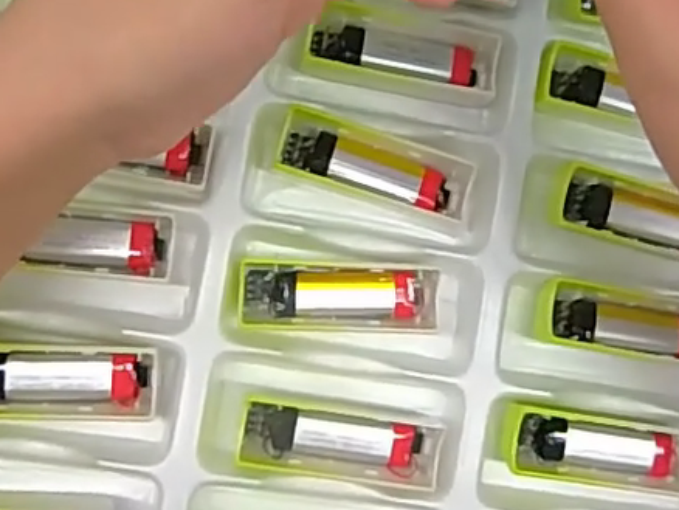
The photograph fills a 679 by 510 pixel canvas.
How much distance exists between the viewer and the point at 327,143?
0.351 meters

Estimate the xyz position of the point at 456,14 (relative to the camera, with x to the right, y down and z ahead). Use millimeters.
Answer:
(49, -100, 360)

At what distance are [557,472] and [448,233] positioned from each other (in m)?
0.107

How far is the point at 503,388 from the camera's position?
0.349 m

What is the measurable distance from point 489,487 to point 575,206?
0.122 meters

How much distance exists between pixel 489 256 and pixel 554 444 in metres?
0.081

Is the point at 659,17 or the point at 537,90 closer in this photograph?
the point at 659,17

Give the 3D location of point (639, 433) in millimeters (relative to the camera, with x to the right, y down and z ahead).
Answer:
(125, 74, 358)

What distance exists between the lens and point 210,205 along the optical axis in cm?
34.1

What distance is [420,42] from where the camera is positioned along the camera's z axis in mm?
356

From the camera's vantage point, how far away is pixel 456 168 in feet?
1.163

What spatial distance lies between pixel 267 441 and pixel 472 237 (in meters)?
0.118

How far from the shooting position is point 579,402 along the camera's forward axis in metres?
0.354

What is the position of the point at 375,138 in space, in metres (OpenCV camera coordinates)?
(0.015, -0.047, 0.351)

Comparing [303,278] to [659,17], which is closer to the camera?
[659,17]

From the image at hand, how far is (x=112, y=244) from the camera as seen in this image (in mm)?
338

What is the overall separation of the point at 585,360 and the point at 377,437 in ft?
0.329

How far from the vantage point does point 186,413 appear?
1.105 feet

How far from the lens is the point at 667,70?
0.215m

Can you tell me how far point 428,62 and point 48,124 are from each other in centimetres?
17.9

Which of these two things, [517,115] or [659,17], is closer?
[659,17]
